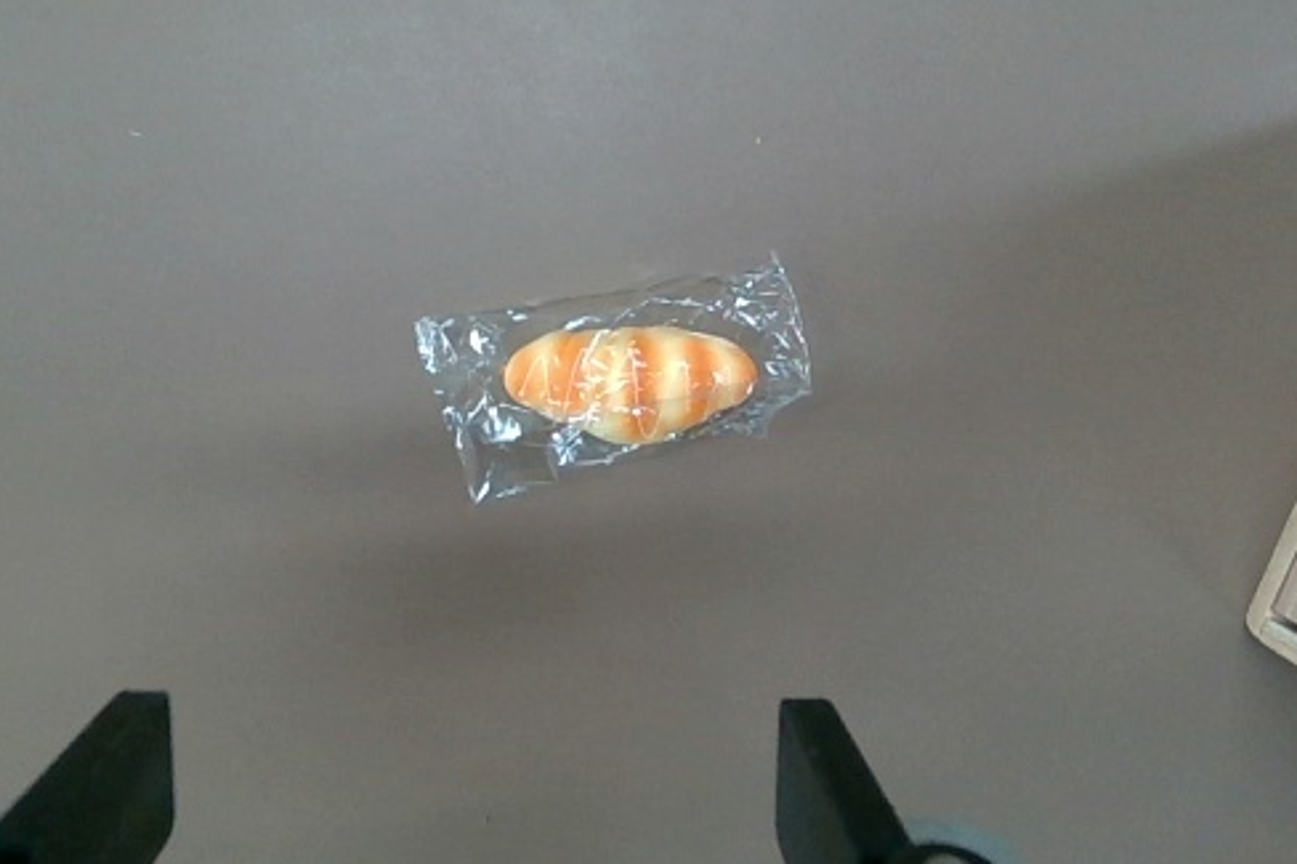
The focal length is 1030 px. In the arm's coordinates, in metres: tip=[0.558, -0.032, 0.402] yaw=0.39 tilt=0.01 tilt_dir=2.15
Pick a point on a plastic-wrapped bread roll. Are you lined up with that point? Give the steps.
Plastic-wrapped bread roll: pixel (639, 384)
Spot straight below the gripper: (518, 315)
Error right in the picture ≈ 0.060 m
Error up in the picture ≈ -0.031 m
Picture right, in the arm's axes = (cos(yaw), sin(yaw)) = (cos(0.39), sin(0.39)) = (0.925, 0.380)
Picture up, in the arm's axes = (-sin(yaw), cos(yaw)) = (-0.380, 0.925)
Move = error right · picture right + error up · picture up = 0.060 · (0.925, 0.380) + (-0.031) · (-0.380, 0.925) = (0.067, -0.006) m
Target = tip + move = (0.558, -0.032) + (0.067, -0.006) = (0.625, -0.038) m
Length of the move = √(0.067² + (-0.006)²) = 0.067 m
Lined up (within 0.02 m)? 0.067 ≥ 0.02, so no
